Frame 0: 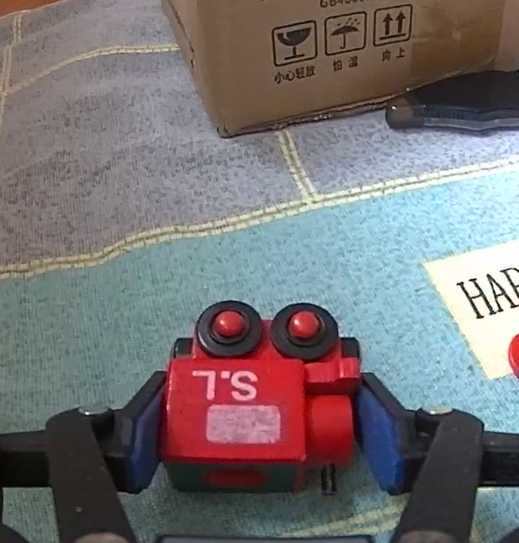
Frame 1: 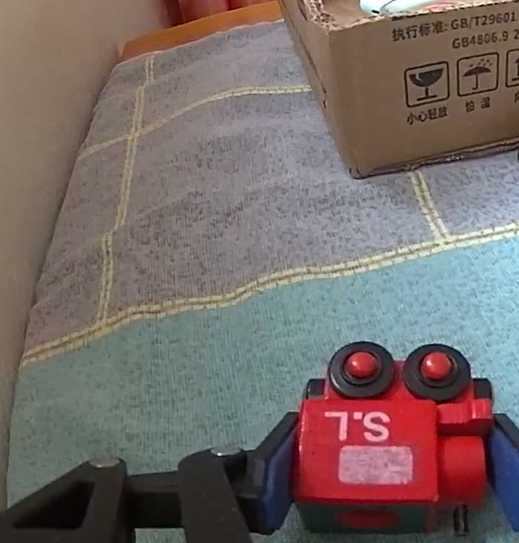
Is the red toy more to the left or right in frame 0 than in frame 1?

left

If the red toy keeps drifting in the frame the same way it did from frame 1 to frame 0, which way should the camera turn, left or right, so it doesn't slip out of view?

left

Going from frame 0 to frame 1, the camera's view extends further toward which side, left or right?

left

